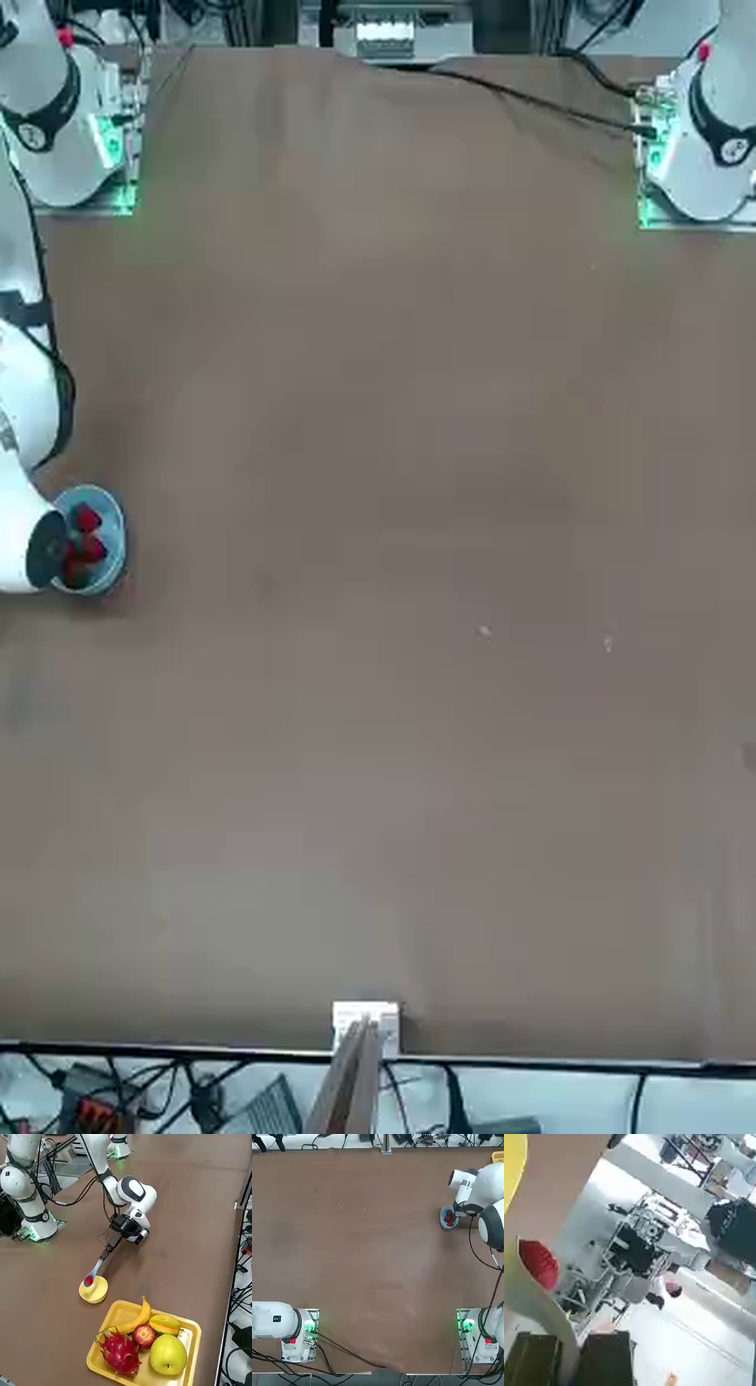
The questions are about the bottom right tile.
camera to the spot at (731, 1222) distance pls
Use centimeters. About 210.8 centimeters from the camera.
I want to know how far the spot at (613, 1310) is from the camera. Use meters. The camera is 5.785 meters from the spot at (613, 1310).
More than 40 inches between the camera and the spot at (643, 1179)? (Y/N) Y.
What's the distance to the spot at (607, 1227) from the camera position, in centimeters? Looks like 555.1 centimeters.
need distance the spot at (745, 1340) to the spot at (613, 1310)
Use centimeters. 217.3 centimeters
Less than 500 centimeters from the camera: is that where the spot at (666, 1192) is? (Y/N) Y.
